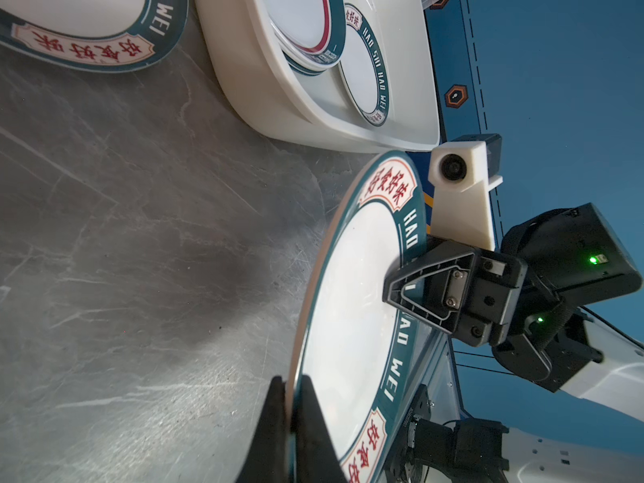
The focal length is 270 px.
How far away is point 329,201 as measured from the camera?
375mm

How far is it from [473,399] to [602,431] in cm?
22.6

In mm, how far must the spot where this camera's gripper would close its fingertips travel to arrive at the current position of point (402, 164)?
126

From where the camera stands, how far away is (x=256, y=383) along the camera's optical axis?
24.9cm

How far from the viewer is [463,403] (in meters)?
0.79

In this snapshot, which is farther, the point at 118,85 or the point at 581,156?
the point at 581,156

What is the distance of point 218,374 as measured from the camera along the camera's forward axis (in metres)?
0.22

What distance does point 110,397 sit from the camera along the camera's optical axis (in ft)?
0.51

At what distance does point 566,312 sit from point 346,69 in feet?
1.33

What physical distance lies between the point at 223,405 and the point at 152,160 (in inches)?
7.56

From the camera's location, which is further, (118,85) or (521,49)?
(521,49)

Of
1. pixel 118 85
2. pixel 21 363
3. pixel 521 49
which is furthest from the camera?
pixel 521 49

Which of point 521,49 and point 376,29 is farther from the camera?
point 521,49

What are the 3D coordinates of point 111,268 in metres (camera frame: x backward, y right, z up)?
(-0.161, -0.137, -0.017)

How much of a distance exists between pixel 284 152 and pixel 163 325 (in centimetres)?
20.9

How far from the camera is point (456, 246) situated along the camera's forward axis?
21.7 cm

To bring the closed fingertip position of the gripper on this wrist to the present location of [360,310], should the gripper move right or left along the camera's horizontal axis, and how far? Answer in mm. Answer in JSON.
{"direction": "right", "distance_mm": 34}

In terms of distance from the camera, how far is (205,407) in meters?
0.21

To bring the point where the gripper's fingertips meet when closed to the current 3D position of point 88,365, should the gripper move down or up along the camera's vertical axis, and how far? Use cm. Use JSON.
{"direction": "down", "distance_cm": 2.1}

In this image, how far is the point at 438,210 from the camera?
0.24 meters

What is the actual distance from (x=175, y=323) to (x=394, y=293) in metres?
0.16

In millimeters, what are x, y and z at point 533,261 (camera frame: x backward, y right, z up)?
(-257, 180, -16)

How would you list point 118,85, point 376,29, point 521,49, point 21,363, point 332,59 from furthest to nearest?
point 521,49 → point 376,29 → point 332,59 → point 118,85 → point 21,363

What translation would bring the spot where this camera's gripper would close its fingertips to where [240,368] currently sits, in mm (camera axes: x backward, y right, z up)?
(-142, -61, -56)

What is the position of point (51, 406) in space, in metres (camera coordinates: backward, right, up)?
(-0.134, -0.150, -0.085)

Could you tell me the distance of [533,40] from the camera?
1.814 ft

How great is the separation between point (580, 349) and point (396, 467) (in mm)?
321
